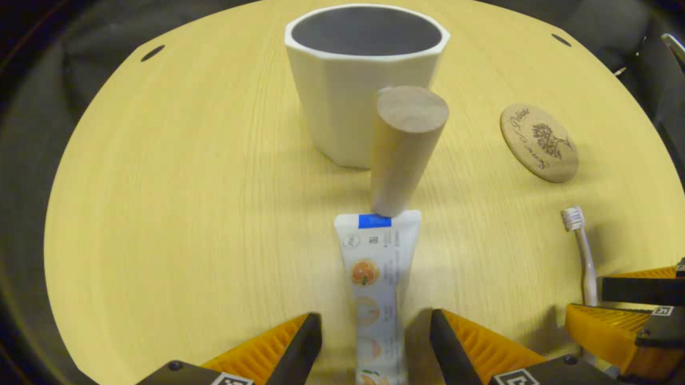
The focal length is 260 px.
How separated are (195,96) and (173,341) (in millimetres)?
269

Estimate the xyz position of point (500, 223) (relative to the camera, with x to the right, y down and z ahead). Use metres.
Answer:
(0.118, 0.024, 0.162)

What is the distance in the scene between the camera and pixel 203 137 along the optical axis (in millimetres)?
205

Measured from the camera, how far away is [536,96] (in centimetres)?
21.8

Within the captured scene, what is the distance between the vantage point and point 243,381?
0.204 feet

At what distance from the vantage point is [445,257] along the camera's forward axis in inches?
6.11

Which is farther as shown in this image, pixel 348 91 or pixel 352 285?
pixel 352 285

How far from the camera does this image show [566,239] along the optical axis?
6.00 inches

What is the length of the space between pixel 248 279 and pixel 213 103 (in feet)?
0.640

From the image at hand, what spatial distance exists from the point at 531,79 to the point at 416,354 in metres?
0.365

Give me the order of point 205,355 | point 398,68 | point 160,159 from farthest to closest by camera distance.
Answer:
point 160,159, point 205,355, point 398,68

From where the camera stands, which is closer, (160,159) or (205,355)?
(205,355)

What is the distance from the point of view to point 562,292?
0.135m

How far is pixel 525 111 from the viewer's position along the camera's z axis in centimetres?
20.5

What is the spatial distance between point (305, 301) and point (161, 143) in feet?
0.727

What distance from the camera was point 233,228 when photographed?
0.170 m

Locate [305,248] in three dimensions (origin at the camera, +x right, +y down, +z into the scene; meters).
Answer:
(-0.025, 0.041, 0.162)

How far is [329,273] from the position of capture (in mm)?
155

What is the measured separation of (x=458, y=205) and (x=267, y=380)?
0.553 feet

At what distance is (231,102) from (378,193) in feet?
0.610

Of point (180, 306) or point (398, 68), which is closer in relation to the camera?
point (398, 68)

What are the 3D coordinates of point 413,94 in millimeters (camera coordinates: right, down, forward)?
(24, -40, 82)

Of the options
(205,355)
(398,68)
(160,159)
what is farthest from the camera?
(160,159)
